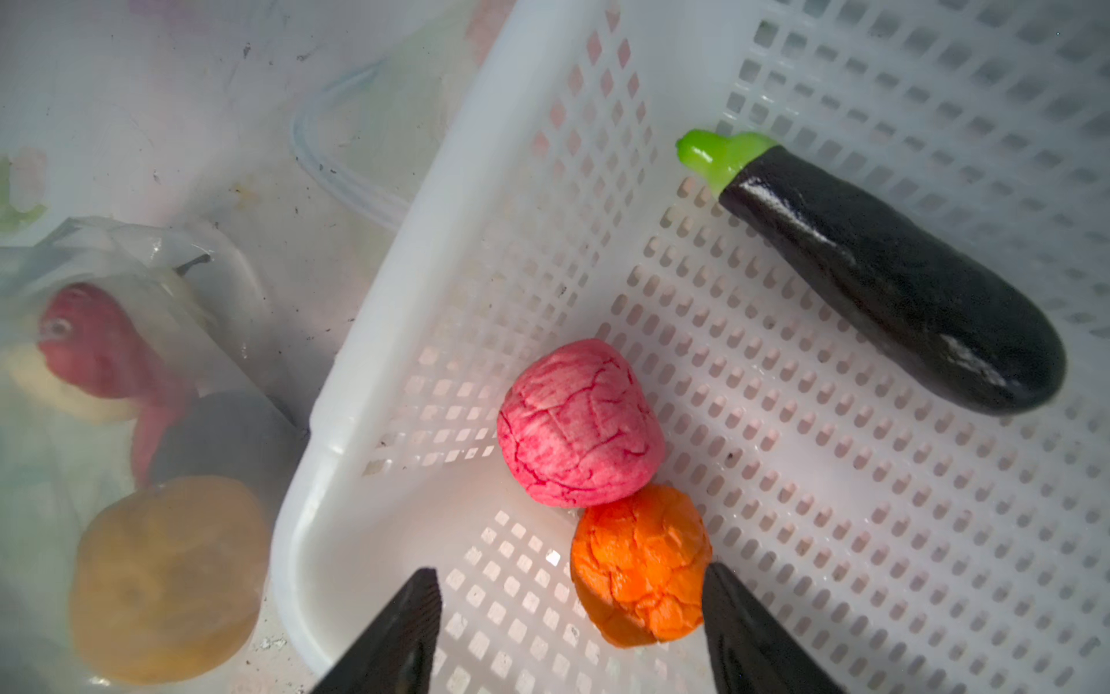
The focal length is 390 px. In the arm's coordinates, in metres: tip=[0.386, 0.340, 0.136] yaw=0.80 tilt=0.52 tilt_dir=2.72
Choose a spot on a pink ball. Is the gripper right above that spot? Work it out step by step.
Pink ball: pixel (580, 432)
Spot straight below the gripper: (589, 504)
Offset right in the picture ≈ -0.002 m
Offset up in the picture ≈ 0.028 m
Picture right, in the arm's axes = (cos(yaw), sin(yaw)) = (cos(0.80), sin(0.80)) = (0.697, 0.717)
Picture up, in the arm's axes = (-sin(yaw), cos(yaw)) = (-0.717, 0.697)
Move = offset right × picture right + offset up × picture up = -0.002 × (0.697, 0.717) + 0.028 × (-0.717, 0.697) = (-0.021, 0.018) m
Target = tip + move = (0.386, 0.340) + (-0.021, 0.018) = (0.365, 0.358) m
Length of the move = √((-0.021)² + 0.018²) = 0.028 m
Lined up (within 0.02 m)? 0.028 ≥ 0.02, so no
